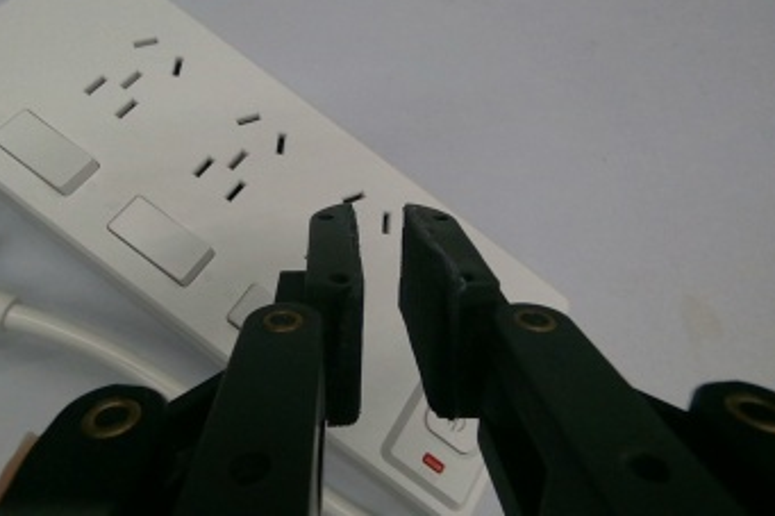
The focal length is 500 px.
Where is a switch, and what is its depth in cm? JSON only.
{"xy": [160, 239], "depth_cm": 14.5}
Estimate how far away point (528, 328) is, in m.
0.072
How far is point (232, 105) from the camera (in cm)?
16.7
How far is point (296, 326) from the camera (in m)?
0.072
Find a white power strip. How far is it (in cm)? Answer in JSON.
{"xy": [171, 176], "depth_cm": 15.4}
